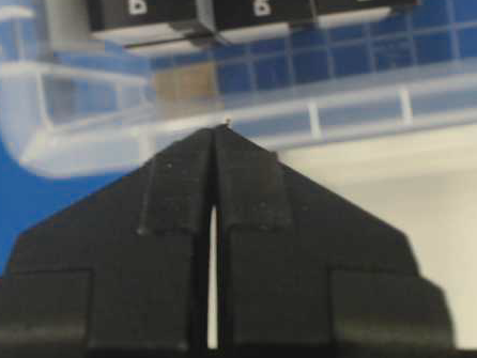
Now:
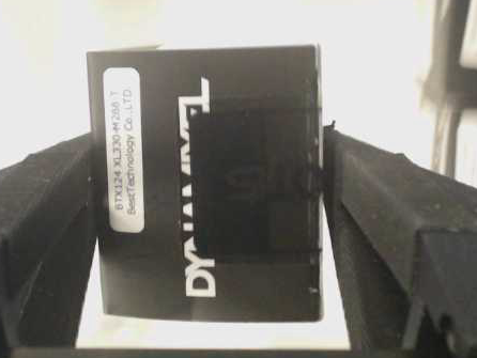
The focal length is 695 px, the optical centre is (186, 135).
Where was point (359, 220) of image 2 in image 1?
on the gripper
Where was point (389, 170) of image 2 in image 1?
on the gripper
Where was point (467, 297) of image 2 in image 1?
on the gripper
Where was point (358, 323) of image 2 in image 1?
on the gripper
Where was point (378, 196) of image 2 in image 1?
on the gripper
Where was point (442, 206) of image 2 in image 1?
on the gripper
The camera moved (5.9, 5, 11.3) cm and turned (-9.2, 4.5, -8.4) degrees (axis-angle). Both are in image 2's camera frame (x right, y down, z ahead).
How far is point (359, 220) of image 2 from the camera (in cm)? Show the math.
Same point in image 1: it moves with the camera, so can't triangulate
Estimated depth ~ 12.2 cm
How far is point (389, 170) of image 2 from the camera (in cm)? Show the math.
Same point in image 1: it moves with the camera, so can't triangulate
Estimated depth ~ 12.1 cm
